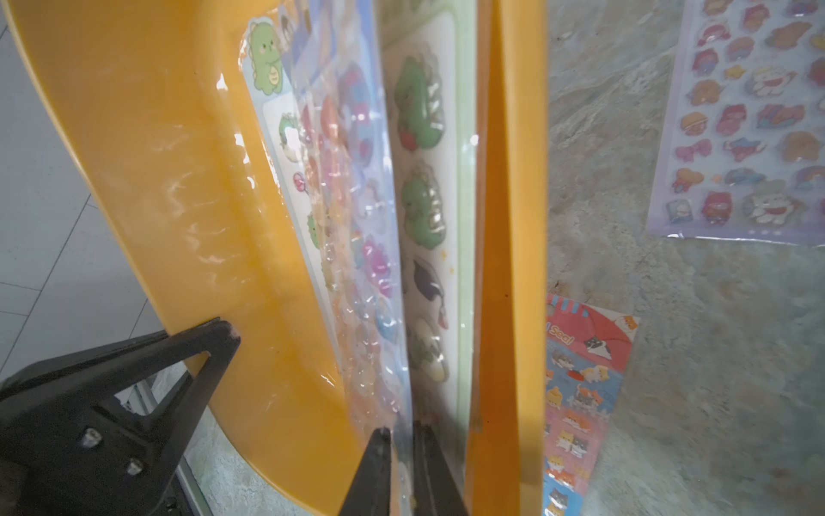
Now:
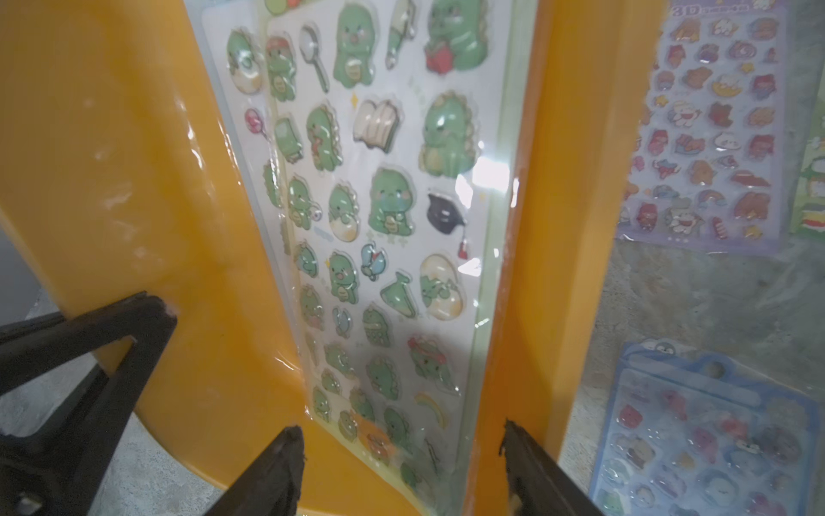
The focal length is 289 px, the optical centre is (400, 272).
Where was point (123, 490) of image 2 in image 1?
[217, 461]
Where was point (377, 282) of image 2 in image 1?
moved
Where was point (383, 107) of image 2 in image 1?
moved
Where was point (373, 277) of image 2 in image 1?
moved
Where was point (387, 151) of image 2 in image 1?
moved
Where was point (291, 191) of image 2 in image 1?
moved
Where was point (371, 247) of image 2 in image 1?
moved
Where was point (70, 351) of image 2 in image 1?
moved
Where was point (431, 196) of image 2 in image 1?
moved
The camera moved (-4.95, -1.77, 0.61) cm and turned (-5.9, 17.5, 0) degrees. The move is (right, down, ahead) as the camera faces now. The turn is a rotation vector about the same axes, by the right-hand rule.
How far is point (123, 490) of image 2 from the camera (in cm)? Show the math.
Same point in image 1: (217, 461)
Lens distortion: small, but non-square pixels can throw off triangulation
Estimated depth ≈ 27.9 cm
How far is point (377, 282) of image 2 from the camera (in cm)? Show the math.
Same point in image 1: it moved, so can't triangulate
Estimated depth ≈ 10.5 cm
